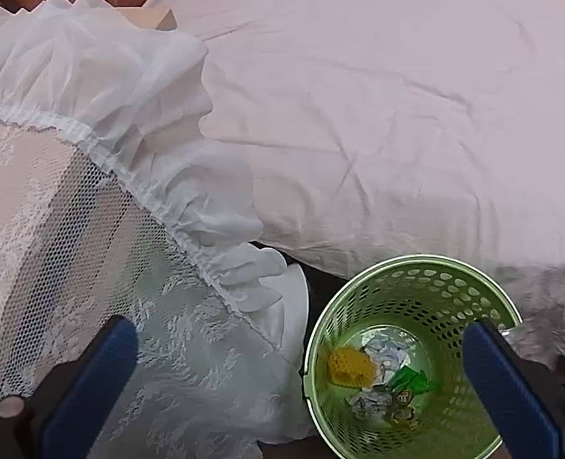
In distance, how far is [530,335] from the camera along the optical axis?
57.2 centimetres

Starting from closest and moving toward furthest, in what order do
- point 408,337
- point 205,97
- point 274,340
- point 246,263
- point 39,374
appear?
1. point 39,374
2. point 205,97
3. point 246,263
4. point 274,340
5. point 408,337

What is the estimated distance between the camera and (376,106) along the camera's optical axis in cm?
55.2

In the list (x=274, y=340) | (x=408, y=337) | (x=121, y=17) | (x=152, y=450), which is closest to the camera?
(x=121, y=17)

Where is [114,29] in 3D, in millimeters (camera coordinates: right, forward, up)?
(-99, 199, 115)

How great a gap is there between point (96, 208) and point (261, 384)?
0.34m

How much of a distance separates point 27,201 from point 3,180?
0.096 ft

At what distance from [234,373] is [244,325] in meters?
0.07

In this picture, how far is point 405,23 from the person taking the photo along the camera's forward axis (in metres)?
0.62

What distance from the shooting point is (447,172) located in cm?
50.4

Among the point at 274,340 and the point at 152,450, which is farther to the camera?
the point at 274,340

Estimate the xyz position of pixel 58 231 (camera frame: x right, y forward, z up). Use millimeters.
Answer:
(-114, 183, -2)

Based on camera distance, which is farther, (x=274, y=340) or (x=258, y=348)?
(x=274, y=340)

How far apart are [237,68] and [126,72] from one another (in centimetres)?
44.1

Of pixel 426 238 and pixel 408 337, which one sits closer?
pixel 426 238

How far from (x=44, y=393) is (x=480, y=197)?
1.717 feet

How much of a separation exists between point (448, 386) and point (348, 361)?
0.564ft

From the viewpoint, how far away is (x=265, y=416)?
0.50 metres

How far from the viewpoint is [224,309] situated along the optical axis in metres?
0.35

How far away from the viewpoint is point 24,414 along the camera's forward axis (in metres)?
0.07

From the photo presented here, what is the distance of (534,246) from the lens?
454 millimetres

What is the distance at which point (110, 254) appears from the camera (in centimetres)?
22.0

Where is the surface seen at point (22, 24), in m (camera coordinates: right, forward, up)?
(-0.181, 0.207, 0.138)
